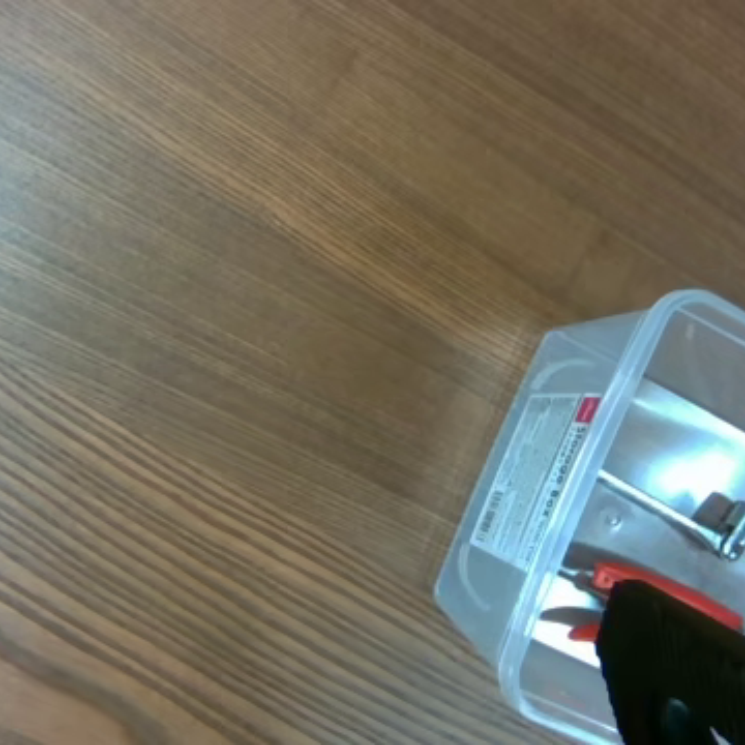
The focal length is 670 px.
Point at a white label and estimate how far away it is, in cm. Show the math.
Pixel: (551, 431)
Endpoints: (498, 556), (565, 396)
Size in the image = sqrt((565 - 498)^2 + (556 - 396)^2) = 173 px
True size ≈ 7.8 cm
Distance from the camera = focal length * true size / size in the image = 670 * 7.8 / 173 = 30.2 cm
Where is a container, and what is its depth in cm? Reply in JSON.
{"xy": [675, 402], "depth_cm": 37.6}
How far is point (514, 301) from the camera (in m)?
0.357
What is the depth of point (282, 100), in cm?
33.2
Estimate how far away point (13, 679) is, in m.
0.313
